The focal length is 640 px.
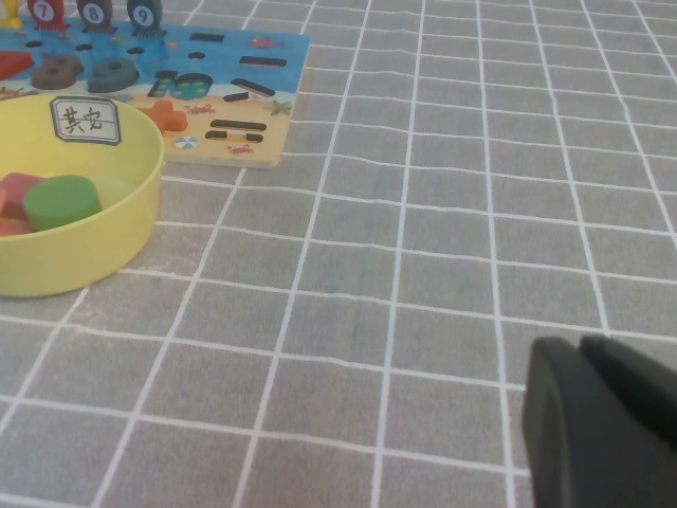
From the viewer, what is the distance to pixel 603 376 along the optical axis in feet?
0.316

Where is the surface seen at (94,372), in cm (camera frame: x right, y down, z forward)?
(-9.7, 4.6, 26.6)

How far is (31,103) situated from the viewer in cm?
33.9

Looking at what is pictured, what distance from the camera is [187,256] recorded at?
1.046 ft

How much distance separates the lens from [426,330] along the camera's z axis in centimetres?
28.5

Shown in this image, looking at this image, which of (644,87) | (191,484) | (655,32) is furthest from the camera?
(655,32)

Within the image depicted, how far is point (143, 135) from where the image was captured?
331 mm

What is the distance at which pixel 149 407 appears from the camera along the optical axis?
9.98 inches

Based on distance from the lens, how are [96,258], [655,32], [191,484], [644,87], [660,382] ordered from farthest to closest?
[655,32], [644,87], [96,258], [191,484], [660,382]

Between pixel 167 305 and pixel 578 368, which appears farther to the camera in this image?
pixel 167 305

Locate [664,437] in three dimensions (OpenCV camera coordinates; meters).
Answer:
(0.041, 0.022, 0.079)

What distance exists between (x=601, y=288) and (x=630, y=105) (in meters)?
0.195

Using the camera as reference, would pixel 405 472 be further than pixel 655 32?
No

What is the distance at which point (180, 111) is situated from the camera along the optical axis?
0.408 m

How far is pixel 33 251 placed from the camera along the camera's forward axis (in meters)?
0.263

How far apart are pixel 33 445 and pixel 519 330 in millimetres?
204

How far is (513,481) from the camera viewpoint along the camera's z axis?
232 mm

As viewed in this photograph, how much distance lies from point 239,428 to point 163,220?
5.39 inches

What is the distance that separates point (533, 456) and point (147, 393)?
0.602ft

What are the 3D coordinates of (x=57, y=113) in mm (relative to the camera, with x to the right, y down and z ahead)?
(-145, -79, 344)

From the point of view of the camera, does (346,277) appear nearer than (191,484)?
No

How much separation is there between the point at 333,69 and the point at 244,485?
0.327 meters

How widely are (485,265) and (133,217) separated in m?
0.169
